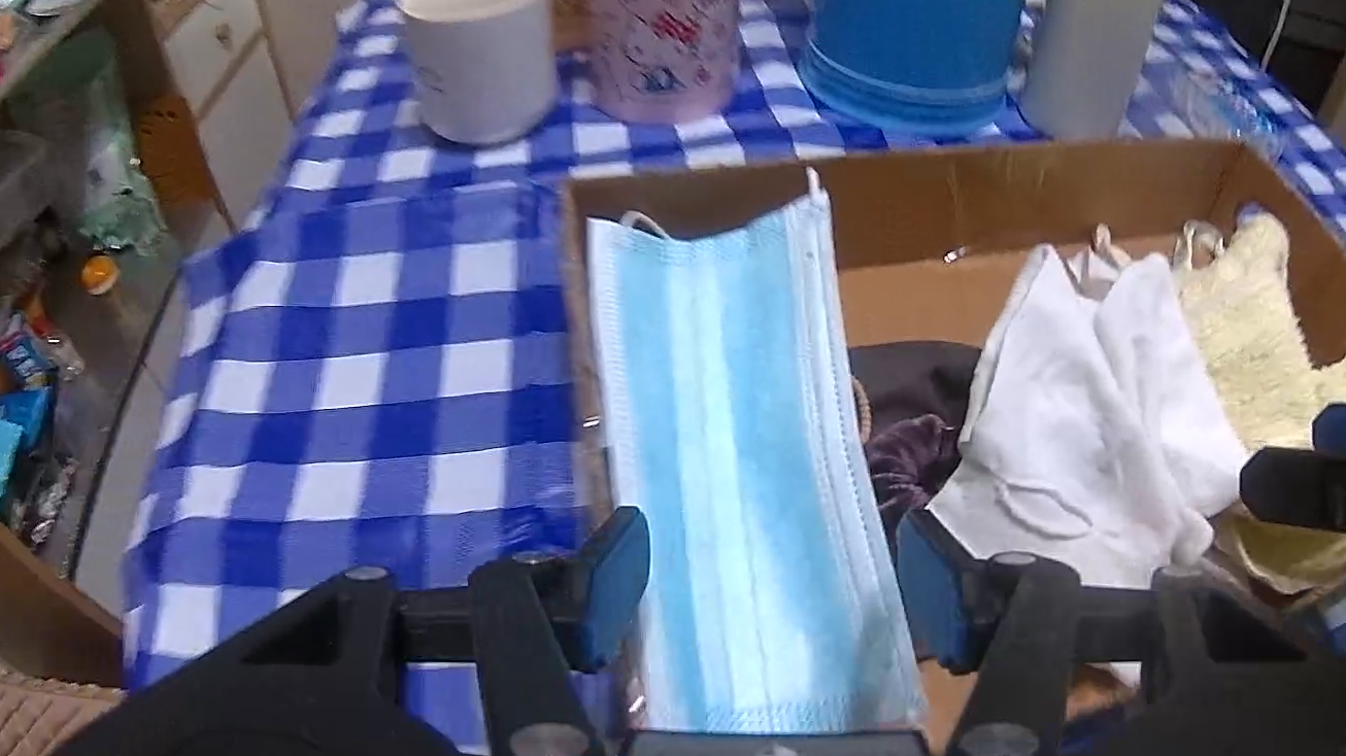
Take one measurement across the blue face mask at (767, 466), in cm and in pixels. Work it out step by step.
Actual size ≈ 6.8 cm
Edge pixels: (616, 495), (862, 449)
Size in pixels = √((862 − 616)² + (495 − 449)²) = 250 px
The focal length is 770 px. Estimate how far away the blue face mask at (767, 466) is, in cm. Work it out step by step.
Depth = focal length × actual size / size in pixels = 770 × 6.8 / 250 = 20.9 cm
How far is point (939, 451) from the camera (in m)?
0.231
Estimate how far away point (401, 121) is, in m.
0.407
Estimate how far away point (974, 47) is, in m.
0.398
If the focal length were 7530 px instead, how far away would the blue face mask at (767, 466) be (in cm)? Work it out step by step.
Depth = focal length × actual size / size in pixels = 7530 × 6.8 / 250 = 204.8 cm
